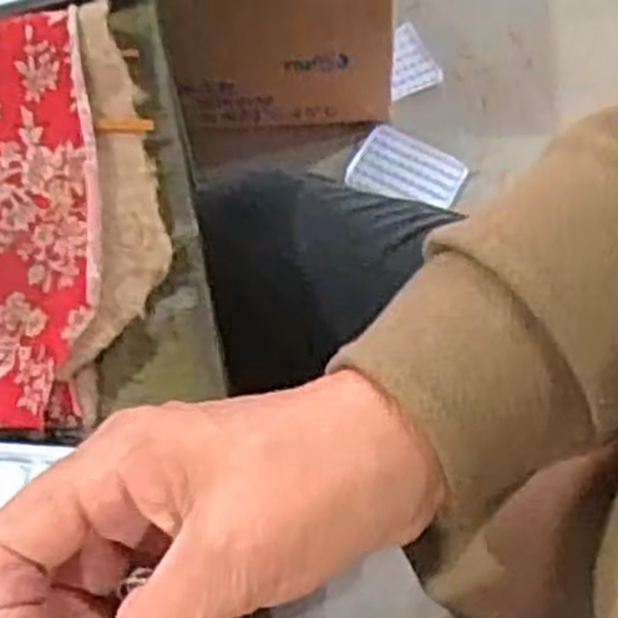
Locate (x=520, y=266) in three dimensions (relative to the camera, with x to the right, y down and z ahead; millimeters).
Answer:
(57, -11, 264)

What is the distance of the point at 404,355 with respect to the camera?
26.2 centimetres

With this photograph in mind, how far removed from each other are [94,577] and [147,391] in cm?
10.2

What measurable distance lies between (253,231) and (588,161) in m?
0.204

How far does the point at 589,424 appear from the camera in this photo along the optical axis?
27.6cm

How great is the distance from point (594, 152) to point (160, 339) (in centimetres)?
17.3

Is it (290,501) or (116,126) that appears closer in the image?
(290,501)

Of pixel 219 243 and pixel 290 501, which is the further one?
pixel 219 243

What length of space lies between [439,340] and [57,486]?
0.107 meters

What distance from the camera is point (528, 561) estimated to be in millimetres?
368

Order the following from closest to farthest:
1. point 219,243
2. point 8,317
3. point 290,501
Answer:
point 290,501 < point 8,317 < point 219,243

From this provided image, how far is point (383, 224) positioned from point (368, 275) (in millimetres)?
30

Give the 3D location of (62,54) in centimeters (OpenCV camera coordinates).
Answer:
(-9.8, -10.1, 39.1)

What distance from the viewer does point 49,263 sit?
14.53 inches

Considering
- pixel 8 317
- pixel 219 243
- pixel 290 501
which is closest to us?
pixel 290 501

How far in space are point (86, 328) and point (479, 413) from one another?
16.1cm

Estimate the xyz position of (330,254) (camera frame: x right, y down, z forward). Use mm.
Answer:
(10, -25, 458)

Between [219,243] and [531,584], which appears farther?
[219,243]

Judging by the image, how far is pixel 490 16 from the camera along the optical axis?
1.337 metres

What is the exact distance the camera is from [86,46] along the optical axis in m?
0.392

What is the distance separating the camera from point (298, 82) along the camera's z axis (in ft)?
3.690

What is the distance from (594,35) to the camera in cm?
138.7

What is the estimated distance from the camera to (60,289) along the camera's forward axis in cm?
36.2
